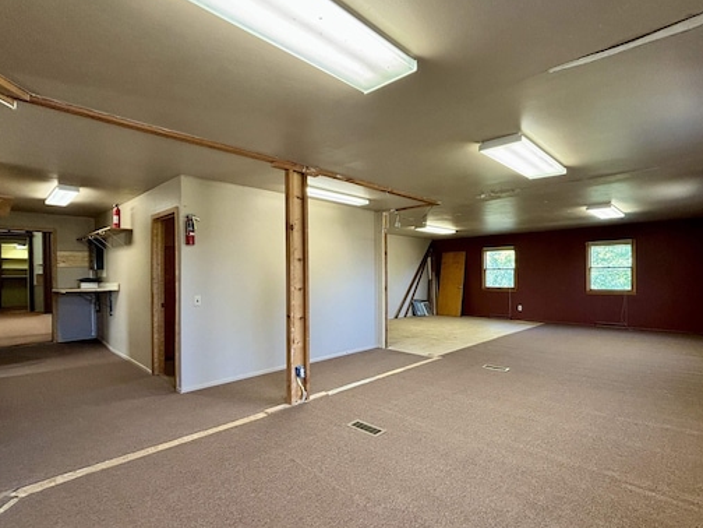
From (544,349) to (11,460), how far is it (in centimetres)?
653

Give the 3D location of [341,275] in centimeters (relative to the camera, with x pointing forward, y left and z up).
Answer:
(602, 14, -20)

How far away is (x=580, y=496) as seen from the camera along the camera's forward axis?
202 centimetres

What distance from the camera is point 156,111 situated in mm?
2628

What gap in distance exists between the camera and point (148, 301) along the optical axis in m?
5.19

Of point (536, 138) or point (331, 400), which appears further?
point (331, 400)

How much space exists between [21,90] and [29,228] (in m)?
6.21

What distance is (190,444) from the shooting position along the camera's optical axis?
2869 mm

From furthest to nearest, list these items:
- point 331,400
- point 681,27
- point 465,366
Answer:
1. point 465,366
2. point 331,400
3. point 681,27

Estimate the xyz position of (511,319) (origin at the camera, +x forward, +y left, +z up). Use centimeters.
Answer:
(988, -446, -153)

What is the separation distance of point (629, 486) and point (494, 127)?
257 centimetres

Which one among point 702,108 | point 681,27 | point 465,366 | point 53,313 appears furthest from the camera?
point 53,313

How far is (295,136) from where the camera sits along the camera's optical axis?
3071mm

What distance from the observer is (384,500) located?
6.78 feet

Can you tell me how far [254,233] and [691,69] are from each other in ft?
14.4

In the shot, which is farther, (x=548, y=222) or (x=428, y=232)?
(x=428, y=232)

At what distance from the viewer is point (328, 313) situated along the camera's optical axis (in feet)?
19.0

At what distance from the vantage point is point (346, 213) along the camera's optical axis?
20.2ft

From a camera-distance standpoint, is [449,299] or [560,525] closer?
[560,525]

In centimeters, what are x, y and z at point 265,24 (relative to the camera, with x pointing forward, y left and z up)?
(163, 35, 101)

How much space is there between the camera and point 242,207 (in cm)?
483

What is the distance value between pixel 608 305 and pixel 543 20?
345 inches

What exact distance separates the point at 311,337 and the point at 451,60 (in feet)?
14.2
